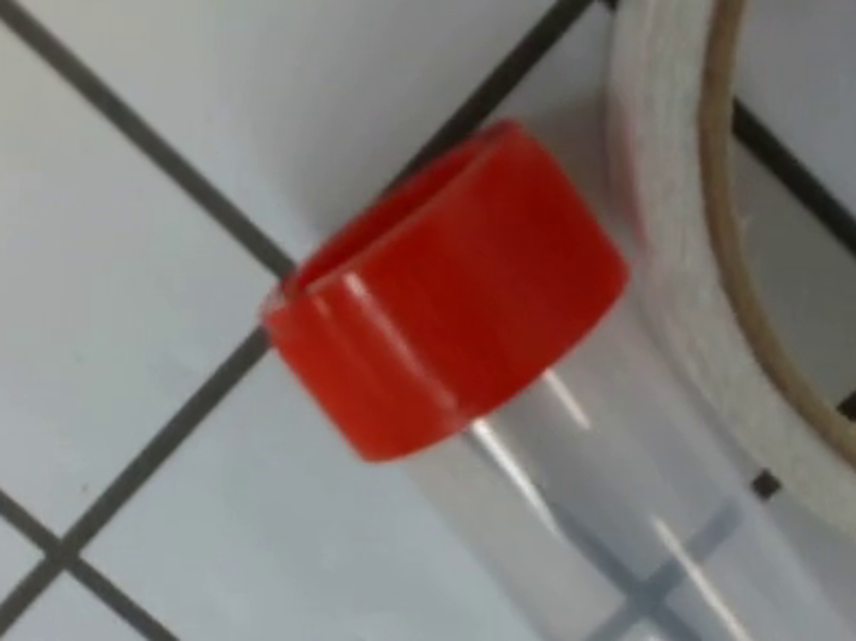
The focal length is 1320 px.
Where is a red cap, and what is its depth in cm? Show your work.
Pixel: (472, 279)
Endpoints: (315, 396), (579, 198)
Size in the image = √((579 - 315)² + (396 - 198)²) = 330 px
Physical size ≈ 2.8 cm
Depth = focal length × physical size / size in the image = 1320 × 2.8 / 330 = 11.2 cm
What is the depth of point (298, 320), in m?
0.112
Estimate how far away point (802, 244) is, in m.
0.126
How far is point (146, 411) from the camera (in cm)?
13.4
